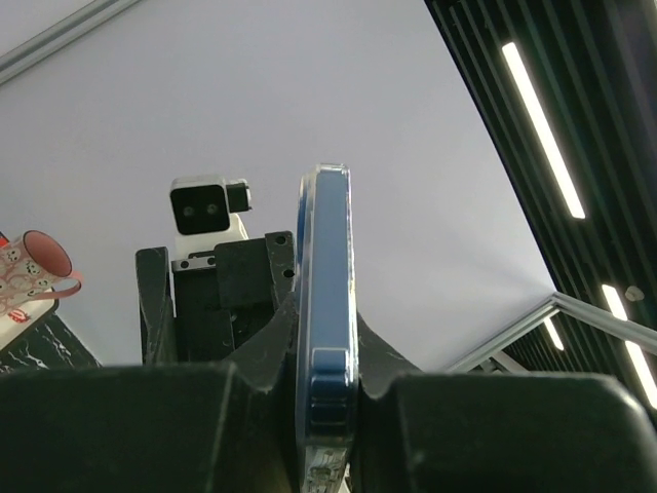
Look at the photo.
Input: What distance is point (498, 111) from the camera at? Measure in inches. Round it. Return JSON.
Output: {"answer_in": 107}
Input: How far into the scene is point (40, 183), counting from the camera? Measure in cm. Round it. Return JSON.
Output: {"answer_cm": 77}
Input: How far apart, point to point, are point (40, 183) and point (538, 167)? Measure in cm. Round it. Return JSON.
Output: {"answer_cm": 278}
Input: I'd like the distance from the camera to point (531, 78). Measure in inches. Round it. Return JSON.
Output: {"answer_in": 90}
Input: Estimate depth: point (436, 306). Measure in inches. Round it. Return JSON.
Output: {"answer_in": 37}
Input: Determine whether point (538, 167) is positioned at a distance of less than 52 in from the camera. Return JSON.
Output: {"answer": false}
